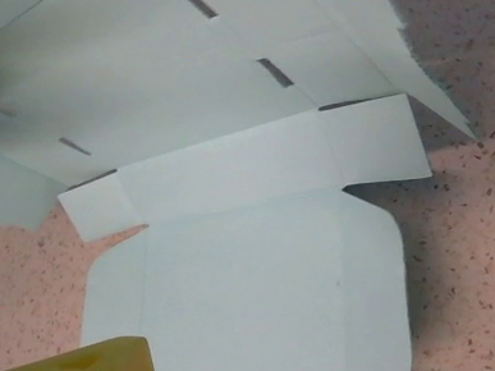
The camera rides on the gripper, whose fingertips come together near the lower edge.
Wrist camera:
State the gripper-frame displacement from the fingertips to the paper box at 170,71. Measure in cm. 6.4 cm to the left, 2.0 cm up and 13.4 cm forward to reach the paper box at 170,71.
